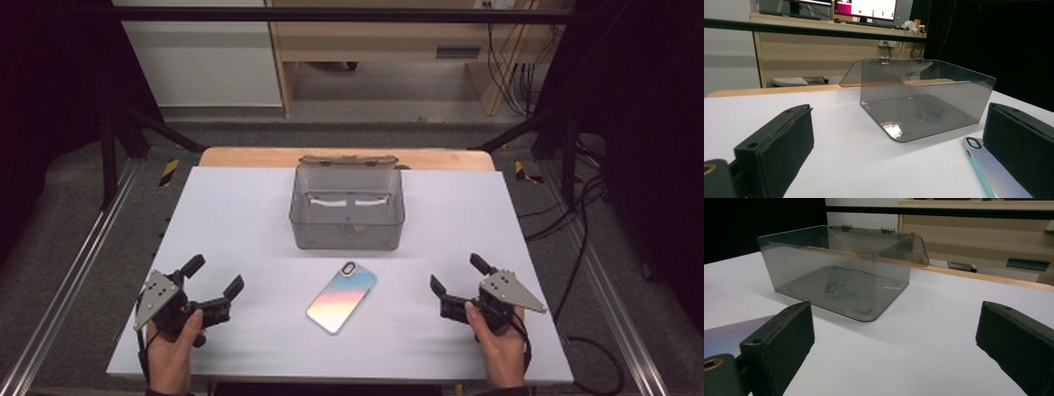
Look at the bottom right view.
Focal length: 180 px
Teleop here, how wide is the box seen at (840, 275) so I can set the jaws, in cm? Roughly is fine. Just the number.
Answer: 25
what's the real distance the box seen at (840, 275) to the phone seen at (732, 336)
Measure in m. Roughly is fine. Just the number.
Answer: 0.16
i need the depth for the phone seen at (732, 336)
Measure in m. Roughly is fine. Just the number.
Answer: 0.23
